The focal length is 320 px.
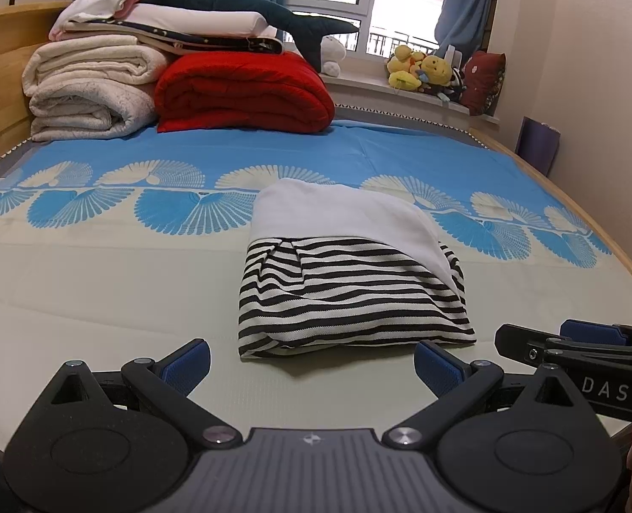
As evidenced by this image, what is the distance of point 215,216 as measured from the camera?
0.53 metres

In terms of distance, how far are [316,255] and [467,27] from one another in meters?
2.09

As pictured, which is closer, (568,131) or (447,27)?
(568,131)

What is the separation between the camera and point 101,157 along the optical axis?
70.0cm

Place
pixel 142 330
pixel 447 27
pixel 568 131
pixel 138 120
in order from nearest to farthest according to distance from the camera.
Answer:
1. pixel 142 330
2. pixel 138 120
3. pixel 568 131
4. pixel 447 27

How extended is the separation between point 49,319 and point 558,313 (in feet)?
2.55

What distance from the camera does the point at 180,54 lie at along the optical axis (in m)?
0.83

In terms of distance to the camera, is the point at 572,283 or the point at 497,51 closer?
the point at 572,283

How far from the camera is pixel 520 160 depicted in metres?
1.09

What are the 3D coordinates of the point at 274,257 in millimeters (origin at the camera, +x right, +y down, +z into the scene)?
(-46, 2, 352)

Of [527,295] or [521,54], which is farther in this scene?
[521,54]

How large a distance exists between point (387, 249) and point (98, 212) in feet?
1.69

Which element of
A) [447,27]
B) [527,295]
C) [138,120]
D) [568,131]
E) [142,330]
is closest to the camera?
[142,330]

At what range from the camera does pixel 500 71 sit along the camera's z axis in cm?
119.7

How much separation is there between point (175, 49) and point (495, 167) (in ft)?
3.96

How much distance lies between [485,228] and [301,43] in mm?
875

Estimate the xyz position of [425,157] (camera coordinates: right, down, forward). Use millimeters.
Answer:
(352, -320, 947)

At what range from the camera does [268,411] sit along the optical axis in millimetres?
270

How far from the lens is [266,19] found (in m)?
0.87

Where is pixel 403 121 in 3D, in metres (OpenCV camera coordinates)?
(0.392, -0.614, 1.308)

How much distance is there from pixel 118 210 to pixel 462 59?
202.7 cm

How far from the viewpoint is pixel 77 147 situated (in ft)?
2.46

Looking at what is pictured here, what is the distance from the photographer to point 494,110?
1.37 meters
